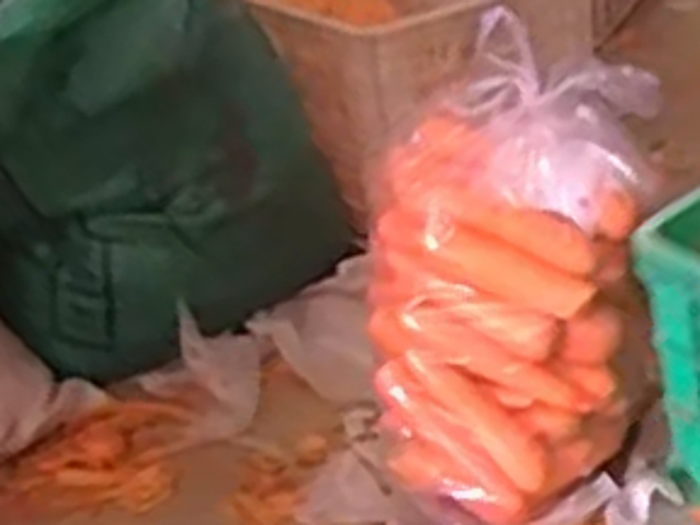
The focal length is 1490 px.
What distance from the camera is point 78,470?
138.6 centimetres

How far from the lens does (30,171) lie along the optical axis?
1.381 m

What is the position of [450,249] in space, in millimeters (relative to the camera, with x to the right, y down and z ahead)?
(79, -11, 1171)

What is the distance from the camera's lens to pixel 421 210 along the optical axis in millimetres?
1193

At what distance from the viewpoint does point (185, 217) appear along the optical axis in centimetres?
145.6

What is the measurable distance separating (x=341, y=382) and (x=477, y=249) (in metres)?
0.335

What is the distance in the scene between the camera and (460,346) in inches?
46.82

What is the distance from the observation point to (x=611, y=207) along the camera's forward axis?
1.167m

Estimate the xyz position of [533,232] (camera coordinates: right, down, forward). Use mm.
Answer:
(143, -24, 1162)

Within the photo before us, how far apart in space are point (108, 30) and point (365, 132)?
0.393 meters

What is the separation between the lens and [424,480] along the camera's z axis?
1.237 meters

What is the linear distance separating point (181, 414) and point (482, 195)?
1.429 feet

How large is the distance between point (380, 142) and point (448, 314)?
49.4cm

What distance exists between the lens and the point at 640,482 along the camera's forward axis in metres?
1.224

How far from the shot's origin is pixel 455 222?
1.172 metres

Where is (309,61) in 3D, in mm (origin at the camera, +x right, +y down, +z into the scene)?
(-42, -219, 1668)
